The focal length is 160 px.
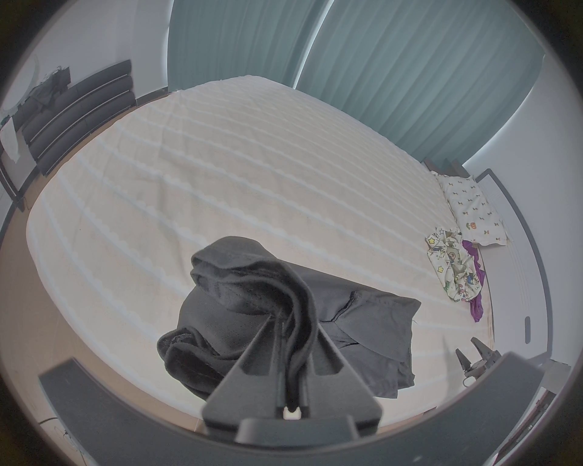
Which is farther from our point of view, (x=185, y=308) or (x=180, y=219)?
(x=180, y=219)

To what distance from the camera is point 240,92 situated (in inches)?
22.34

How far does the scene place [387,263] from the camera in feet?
1.10

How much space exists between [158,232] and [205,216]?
0.08 meters

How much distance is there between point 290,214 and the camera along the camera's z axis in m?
0.31

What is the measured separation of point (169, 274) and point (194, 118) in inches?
18.41

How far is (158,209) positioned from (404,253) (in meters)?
0.57

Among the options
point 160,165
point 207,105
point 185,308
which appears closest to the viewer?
point 185,308

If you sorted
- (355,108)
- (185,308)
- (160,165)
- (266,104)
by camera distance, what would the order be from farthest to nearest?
(355,108)
(266,104)
(160,165)
(185,308)

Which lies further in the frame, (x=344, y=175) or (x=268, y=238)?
(x=344, y=175)

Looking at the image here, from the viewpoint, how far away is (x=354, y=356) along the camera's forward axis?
0.635 ft

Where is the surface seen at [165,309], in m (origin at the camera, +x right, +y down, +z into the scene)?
(-0.171, 0.104, 0.164)

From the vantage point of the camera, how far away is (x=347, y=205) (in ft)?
1.25

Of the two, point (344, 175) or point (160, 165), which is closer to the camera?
point (160, 165)

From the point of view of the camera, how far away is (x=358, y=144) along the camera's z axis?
63.3 cm

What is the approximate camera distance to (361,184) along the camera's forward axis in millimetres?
456

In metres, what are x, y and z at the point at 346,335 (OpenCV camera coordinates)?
(0.086, 0.160, 0.212)

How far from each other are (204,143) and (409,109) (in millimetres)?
1574

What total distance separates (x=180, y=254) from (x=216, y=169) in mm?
193

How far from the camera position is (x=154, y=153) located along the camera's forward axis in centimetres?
26.7

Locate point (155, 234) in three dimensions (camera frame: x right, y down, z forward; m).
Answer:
(-0.216, 0.001, 0.203)

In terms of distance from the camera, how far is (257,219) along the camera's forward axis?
278mm

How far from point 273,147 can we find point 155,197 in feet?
1.02
